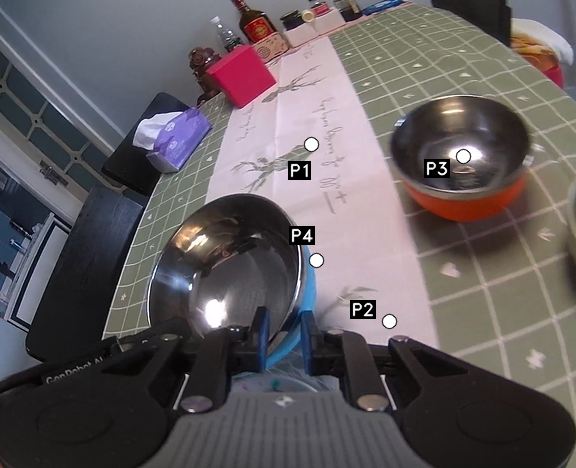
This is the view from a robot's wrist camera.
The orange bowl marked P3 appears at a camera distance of 23.6 cm.
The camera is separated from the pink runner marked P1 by 43.2 cm.
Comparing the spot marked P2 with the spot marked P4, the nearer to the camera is the spot marked P2.
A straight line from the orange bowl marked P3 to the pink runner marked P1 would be 24.1 cm long.
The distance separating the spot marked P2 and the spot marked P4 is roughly 10.3 cm.
